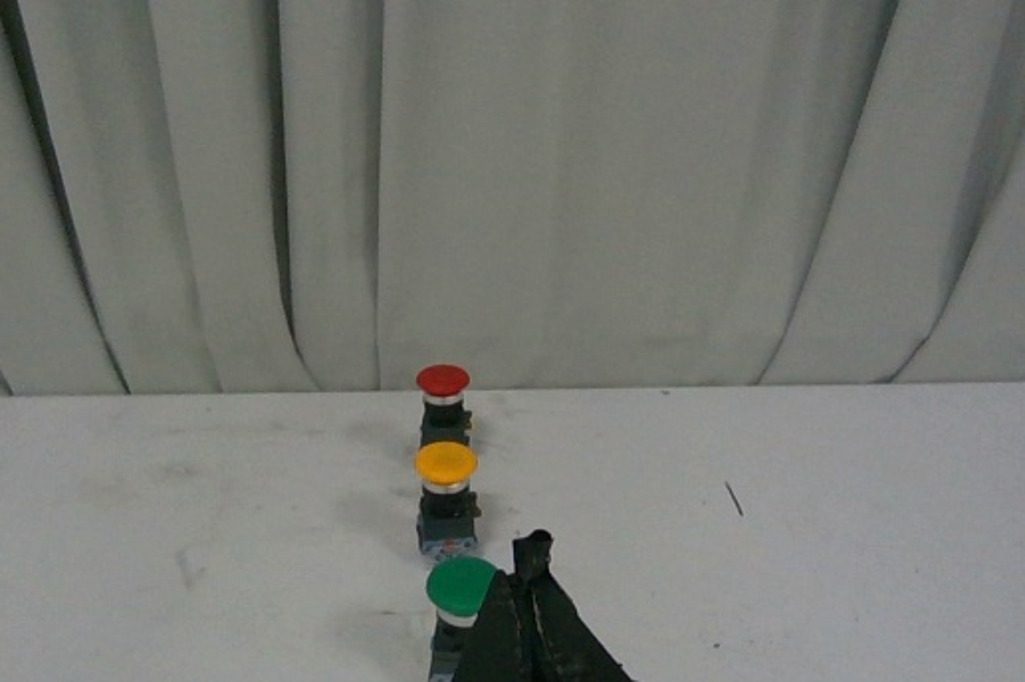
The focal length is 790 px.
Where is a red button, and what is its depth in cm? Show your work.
Pixel: (437, 379)
Endpoints: (417, 381), (468, 381)
Size in the image = 468 − 417 = 51 px
Actual size ≈ 3.7 cm
Depth = focal length × actual size / size in the image = 790 × 3.7 / 51 = 57.3 cm
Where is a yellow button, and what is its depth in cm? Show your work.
Pixel: (447, 462)
Endpoints: (415, 463), (476, 463)
Size in the image = 476 − 415 = 61 px
Actual size ≈ 3.7 cm
Depth = focal length × actual size / size in the image = 790 × 3.7 / 61 = 47.9 cm
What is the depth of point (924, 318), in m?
0.64
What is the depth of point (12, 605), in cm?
48.8
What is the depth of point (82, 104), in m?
0.56
